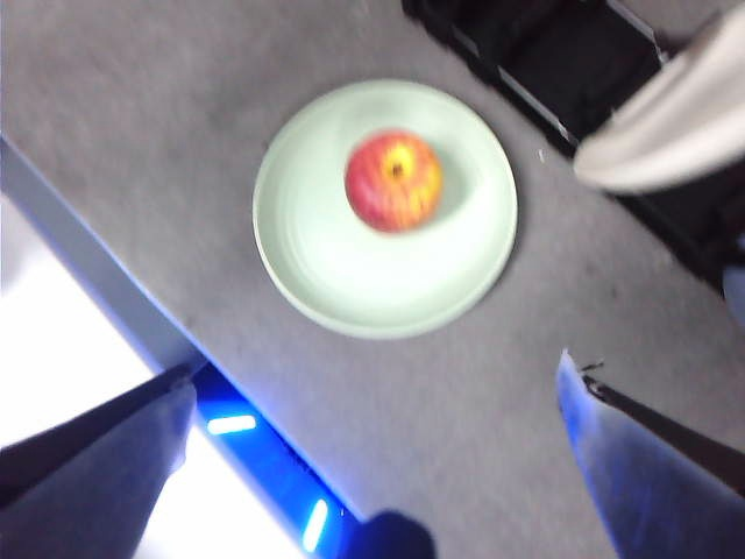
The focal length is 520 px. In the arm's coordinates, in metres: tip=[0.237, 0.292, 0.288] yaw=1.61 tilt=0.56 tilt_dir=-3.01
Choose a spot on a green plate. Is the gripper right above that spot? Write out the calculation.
Green plate: pixel (357, 280)
Where the gripper would land: (400, 377)
Gap right in the image ~ -0.033 m
Gap up in the image ~ 0.075 m
Image right, in the arm's axes = (cos(yaw), sin(yaw)) = (cos(1.61), sin(1.61)) = (-0.039, 0.999)
Image up, in the arm's axes = (-sin(yaw), cos(yaw)) = (-0.999, -0.039)
Move = gap right * image right + gap up * image up = -0.033 * (-0.039, 0.999) + 0.075 * (-0.999, -0.039) = (-0.074, -0.036) m
New position = tip + move = (0.237, 0.292) + (-0.074, -0.036) = (0.163, 0.256) m
Length of the move = sqrt((-0.074)**2 + (-0.036)**2) = 0.082 m
Lined up (within 0.02 m)? 0.082 >= 0.02, so no
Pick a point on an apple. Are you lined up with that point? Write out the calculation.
Apple: pixel (394, 171)
Where the gripper would land: (400, 377)
Gap right in the image ~ -0.004 m
Gap up in the image ~ 0.139 m
Image right, in the arm's axes = (cos(yaw), sin(yaw)) = (cos(1.61), sin(1.61)) = (-0.039, 0.999)
Image up, in the arm's axes = (-sin(yaw), cos(yaw)) = (-0.999, -0.039)
Move = gap right * image right + gap up * image up = -0.004 * (-0.039, 0.999) + 0.139 * (-0.999, -0.039) = (-0.139, -0.009) m
New position = tip + move = (0.237, 0.292) + (-0.139, -0.009) = (0.098, 0.283) m
Length of the move = sqrt((-0.139)**2 + (-0.009)**2) = 0.139 m
Lined up (within 0.02 m)? 0.139 >= 0.02, so no
